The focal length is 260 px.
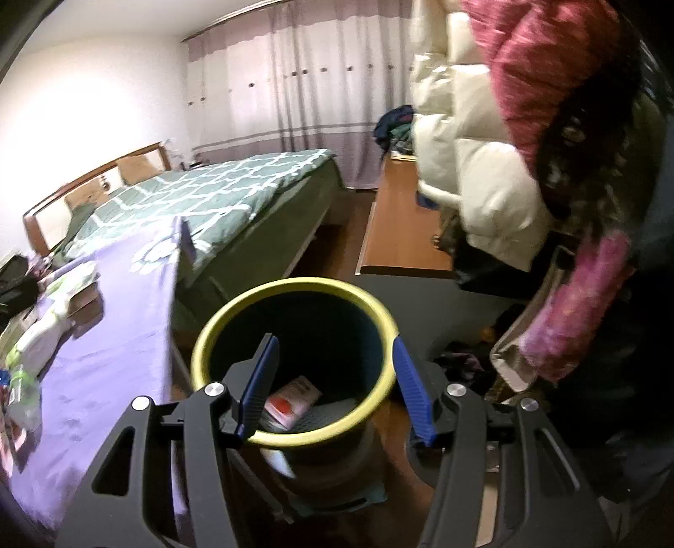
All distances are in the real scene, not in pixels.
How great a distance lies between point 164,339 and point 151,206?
1.705 metres

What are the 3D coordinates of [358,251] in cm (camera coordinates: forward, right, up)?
(185.2, 17.3, 17.3)

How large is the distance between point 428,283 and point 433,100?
16.20 inches

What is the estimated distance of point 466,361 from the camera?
2.034 feet

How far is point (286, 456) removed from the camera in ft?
1.191

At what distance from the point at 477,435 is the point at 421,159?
36.5 cm

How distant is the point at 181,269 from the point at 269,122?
2.719 metres

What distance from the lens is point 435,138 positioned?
0.924ft

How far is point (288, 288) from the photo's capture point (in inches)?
14.10

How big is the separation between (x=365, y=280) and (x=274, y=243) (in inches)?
23.95

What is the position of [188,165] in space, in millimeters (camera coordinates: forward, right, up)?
(2862, -1961, 1487)

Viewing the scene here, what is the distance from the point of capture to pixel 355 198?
2.724 meters

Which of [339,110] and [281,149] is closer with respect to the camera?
[339,110]

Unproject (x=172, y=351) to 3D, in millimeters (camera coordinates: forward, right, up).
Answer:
(216, -162, -76)

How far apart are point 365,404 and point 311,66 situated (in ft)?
10.088

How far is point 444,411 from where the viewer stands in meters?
0.068

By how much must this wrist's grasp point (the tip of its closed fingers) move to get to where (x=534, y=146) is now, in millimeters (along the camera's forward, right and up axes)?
(5, 152, 135)

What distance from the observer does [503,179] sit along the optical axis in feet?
0.640

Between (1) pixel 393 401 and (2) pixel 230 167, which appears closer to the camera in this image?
(1) pixel 393 401

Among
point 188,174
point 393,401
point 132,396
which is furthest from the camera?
point 188,174

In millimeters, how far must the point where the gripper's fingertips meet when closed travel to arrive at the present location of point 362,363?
254

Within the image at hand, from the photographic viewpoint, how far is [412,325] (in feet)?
2.154

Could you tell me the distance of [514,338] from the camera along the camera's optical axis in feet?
0.807

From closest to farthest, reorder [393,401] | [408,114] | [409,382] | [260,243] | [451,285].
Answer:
[409,382]
[451,285]
[393,401]
[260,243]
[408,114]

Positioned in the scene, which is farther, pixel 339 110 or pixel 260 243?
pixel 339 110

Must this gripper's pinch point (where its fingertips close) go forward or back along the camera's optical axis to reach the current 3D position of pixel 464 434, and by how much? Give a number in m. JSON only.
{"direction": "back", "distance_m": 0.075}

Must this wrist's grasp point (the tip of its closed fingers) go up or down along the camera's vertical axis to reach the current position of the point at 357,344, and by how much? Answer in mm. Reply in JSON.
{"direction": "down", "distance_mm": 60}
